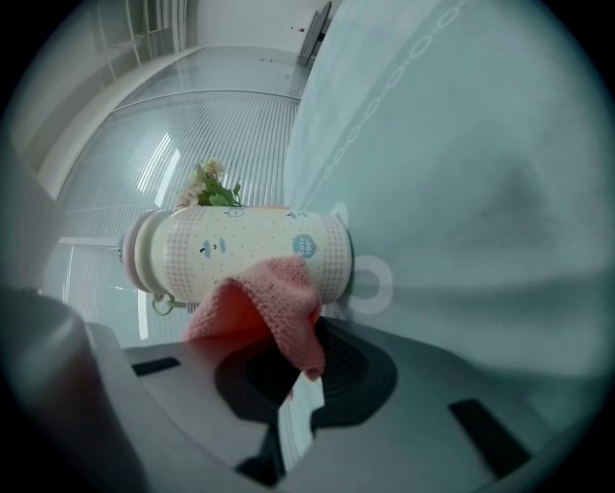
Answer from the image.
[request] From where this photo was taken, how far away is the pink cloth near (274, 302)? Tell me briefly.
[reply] Maybe 77 mm.
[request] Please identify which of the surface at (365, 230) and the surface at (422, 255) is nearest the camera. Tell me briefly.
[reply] It's the surface at (422, 255).
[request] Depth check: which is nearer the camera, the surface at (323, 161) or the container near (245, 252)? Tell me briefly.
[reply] It's the container near (245, 252).
